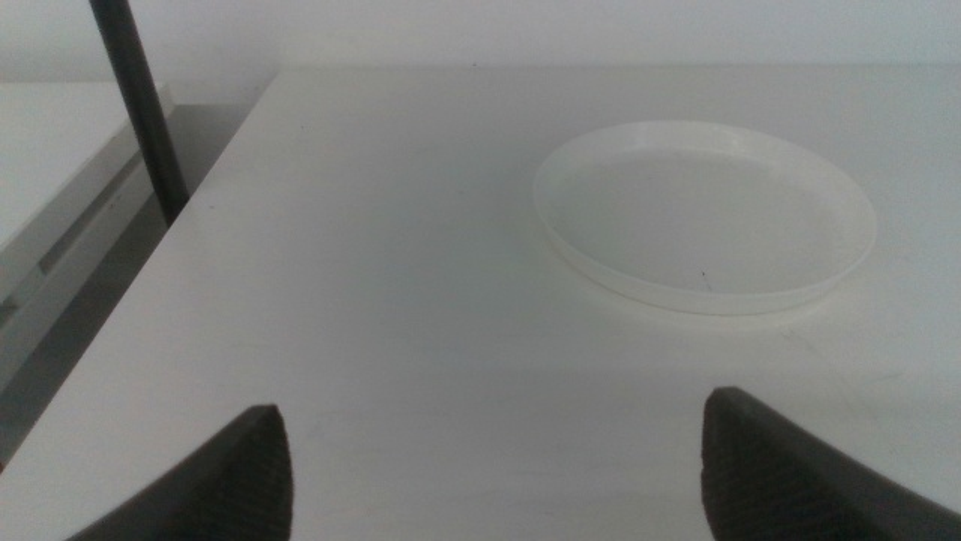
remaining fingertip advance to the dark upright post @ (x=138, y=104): 29.6 cm
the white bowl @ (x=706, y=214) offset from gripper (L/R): Right by 12.9 cm
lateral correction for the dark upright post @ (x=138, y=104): Left
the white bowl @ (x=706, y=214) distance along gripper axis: 28.3 cm
